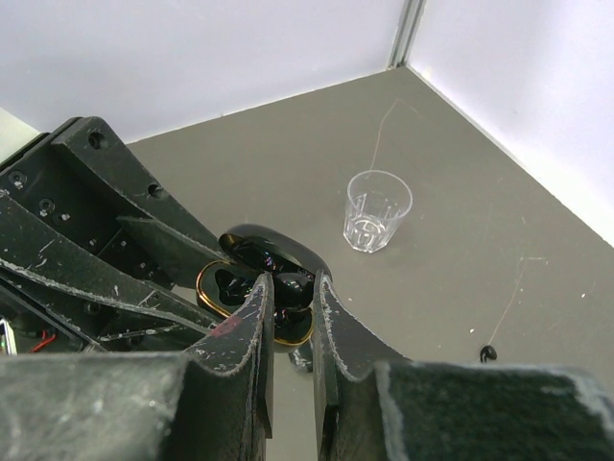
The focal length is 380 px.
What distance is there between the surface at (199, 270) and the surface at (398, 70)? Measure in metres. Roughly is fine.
Somewhere around 0.77 metres.
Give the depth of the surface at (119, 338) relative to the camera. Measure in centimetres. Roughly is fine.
Maybe 18 centimetres.
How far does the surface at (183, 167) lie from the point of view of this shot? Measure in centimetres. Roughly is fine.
It's roughly 60 centimetres from the lens.
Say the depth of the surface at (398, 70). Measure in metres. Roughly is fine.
That's 0.81 metres.
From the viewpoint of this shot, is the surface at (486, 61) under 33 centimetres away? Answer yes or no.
no
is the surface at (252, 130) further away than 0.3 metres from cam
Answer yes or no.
yes
